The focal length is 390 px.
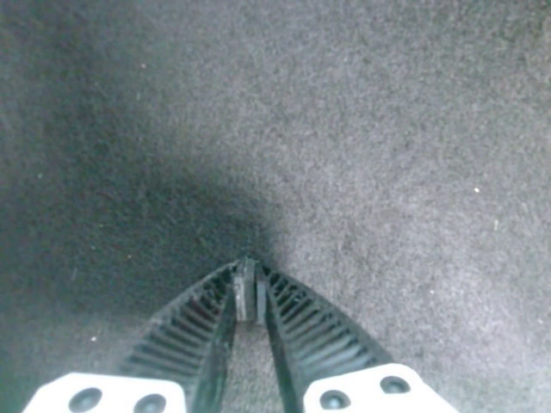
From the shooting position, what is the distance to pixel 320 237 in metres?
0.143

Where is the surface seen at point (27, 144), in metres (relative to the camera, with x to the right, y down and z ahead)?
(-0.089, -0.021, 0.133)

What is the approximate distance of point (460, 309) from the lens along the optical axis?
14.9cm

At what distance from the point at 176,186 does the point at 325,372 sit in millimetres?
83

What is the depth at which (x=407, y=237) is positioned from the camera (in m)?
0.145

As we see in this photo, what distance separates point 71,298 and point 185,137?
0.070 meters

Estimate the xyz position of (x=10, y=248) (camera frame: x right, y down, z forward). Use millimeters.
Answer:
(-97, 14, 136)

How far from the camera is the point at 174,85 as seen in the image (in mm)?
135

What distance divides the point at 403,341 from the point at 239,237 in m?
0.074

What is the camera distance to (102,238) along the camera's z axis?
138 millimetres

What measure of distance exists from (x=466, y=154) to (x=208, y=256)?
0.333ft

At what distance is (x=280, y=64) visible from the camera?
136mm

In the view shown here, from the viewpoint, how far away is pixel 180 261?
140 mm

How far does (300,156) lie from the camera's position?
5.52 inches
